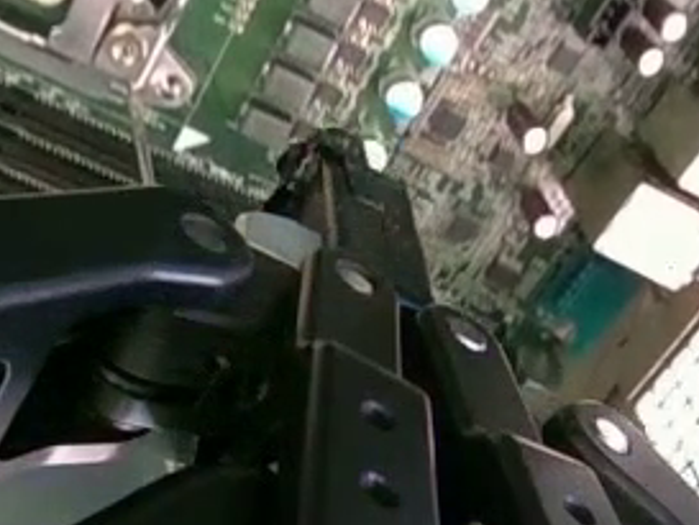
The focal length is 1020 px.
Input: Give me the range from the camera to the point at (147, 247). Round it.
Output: about 0.11 m
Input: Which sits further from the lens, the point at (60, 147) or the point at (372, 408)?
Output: the point at (60, 147)
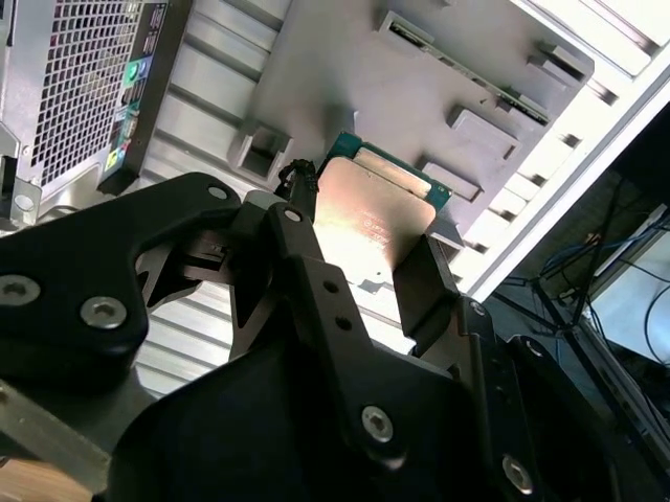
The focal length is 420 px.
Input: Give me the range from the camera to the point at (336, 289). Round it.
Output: about 0.09 m
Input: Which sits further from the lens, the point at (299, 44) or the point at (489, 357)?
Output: the point at (299, 44)
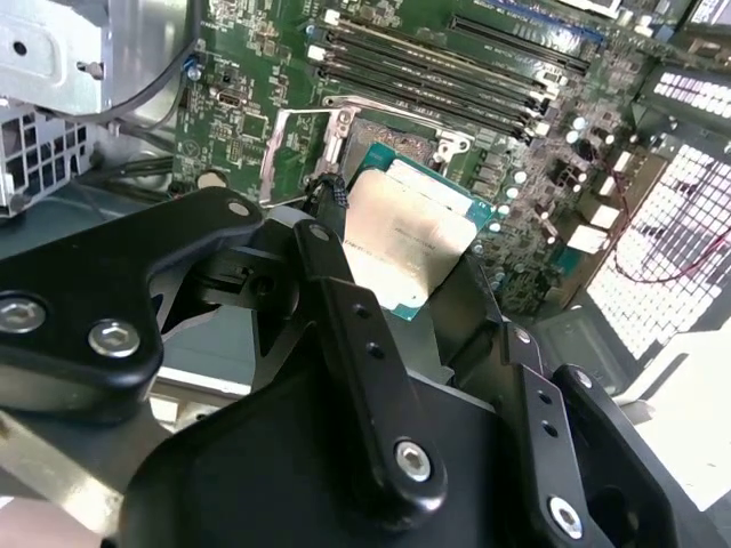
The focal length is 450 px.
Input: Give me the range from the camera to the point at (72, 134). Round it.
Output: about 0.30 m
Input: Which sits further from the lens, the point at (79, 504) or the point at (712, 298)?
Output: the point at (712, 298)
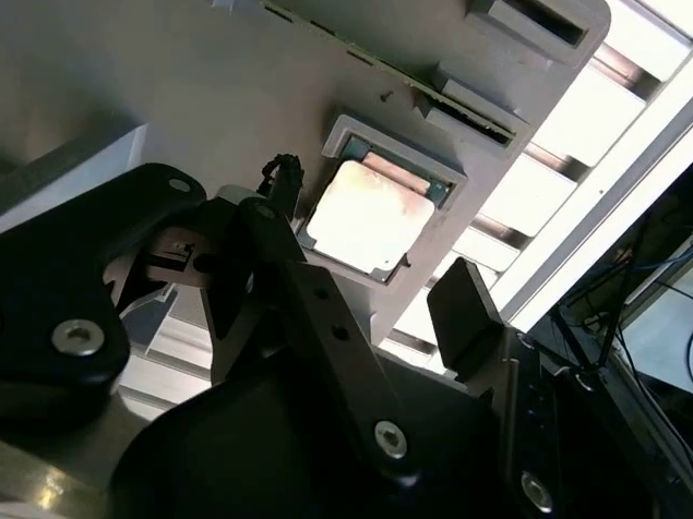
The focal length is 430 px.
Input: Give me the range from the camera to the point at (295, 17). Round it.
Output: about 0.14 m
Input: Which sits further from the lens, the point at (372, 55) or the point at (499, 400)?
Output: the point at (372, 55)
